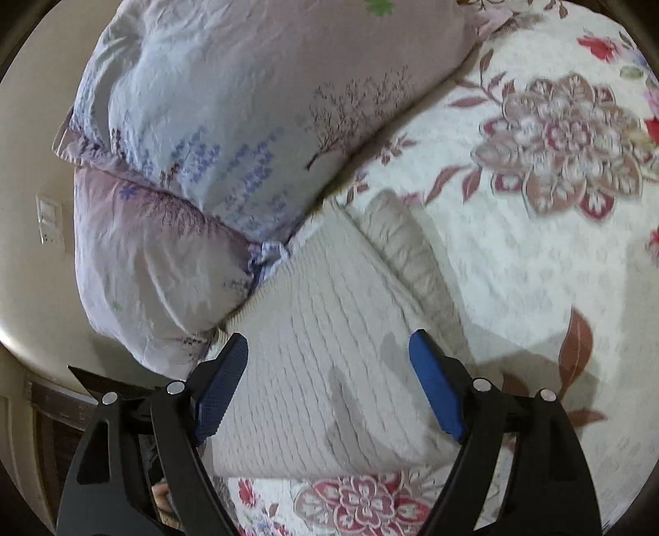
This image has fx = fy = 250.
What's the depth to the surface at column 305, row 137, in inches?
Maybe 8.4 inches.

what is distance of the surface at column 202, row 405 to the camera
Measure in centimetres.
Looks like 6.8 centimetres.

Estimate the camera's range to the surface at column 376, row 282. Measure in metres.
0.172 metres.

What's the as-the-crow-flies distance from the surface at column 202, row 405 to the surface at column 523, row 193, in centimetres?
Estimated: 18.0 centimetres.

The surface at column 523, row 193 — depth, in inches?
I'd estimate 4.3 inches.

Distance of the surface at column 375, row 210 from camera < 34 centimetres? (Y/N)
Y

